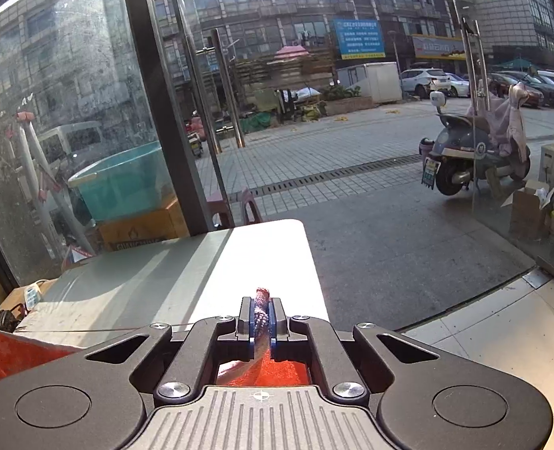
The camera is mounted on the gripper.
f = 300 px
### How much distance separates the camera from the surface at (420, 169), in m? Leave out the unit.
3.089

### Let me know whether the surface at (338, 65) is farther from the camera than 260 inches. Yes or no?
No.

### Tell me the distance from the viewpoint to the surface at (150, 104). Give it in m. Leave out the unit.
0.599

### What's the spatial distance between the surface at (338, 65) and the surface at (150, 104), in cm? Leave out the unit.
523.2

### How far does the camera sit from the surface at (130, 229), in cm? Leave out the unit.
82.7

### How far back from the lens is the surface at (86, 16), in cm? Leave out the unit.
49.1

